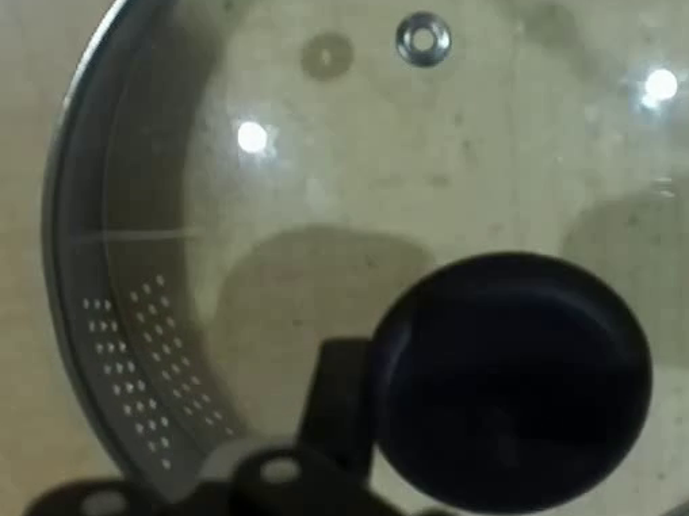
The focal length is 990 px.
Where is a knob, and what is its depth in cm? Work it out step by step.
Pixel: (513, 386)
Opposite edges: (503, 254), (520, 514)
Size in the image = √((520 − 503)² + (514 − 254)²) = 261 px
Actual size ≈ 5.0 cm
Distance = focal length × actual size / size in the image = 990 × 5.0 / 261 = 19.0 cm
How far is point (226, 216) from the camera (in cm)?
25.4
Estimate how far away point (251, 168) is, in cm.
25.0
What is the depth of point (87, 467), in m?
0.28
